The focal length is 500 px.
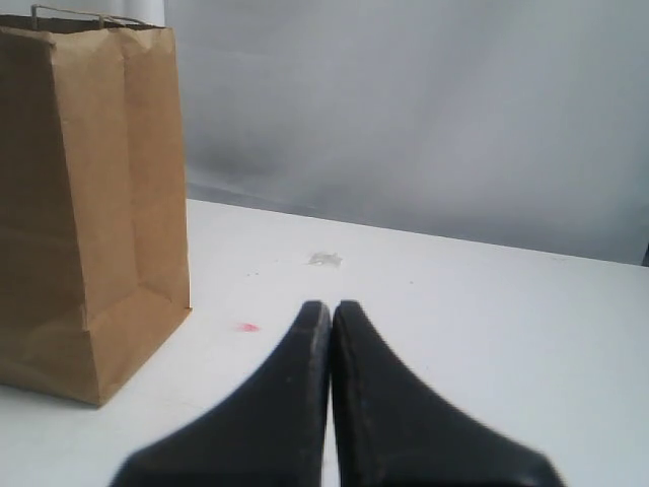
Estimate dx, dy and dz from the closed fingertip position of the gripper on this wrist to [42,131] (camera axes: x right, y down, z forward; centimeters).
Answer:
(-17.0, -8.9, 18.3)

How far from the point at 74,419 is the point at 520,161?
0.640 metres

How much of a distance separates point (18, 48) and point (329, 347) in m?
0.285

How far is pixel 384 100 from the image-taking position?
76.8cm

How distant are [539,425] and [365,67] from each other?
547 mm

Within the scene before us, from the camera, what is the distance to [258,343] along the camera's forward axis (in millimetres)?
467

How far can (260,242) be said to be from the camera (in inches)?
26.06

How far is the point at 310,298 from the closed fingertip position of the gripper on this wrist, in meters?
0.427

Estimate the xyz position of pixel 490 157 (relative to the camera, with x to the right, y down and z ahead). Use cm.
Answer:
(24.8, -9.7, 74.6)

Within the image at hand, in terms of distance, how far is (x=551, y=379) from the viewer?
446 mm

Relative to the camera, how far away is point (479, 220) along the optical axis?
0.782 m

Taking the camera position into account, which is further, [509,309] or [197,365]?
[509,309]

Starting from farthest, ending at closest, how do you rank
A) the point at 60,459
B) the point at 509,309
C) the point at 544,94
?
the point at 544,94 > the point at 509,309 > the point at 60,459

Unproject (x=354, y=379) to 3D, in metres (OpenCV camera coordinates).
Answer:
(0.005, 0.025, 0.081)

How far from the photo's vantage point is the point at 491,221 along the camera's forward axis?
0.777 m

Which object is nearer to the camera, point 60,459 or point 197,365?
point 60,459

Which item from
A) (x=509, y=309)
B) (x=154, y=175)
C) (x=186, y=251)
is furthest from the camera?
(x=509, y=309)

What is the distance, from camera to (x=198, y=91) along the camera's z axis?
0.877 metres

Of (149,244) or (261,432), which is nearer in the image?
(261,432)

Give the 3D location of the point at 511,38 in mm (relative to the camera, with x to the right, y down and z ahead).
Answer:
(253, -249, 677)

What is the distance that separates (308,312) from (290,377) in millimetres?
30

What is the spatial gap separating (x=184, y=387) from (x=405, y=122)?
51.9cm

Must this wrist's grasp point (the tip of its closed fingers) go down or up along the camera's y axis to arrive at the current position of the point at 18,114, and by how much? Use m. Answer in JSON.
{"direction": "up", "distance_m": 0.099}

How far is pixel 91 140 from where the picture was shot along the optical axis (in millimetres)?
327

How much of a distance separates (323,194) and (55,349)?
0.556 meters

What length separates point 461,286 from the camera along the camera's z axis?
58.6cm

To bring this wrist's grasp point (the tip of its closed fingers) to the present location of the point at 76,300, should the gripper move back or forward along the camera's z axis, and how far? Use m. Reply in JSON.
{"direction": "forward", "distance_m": 0.227}
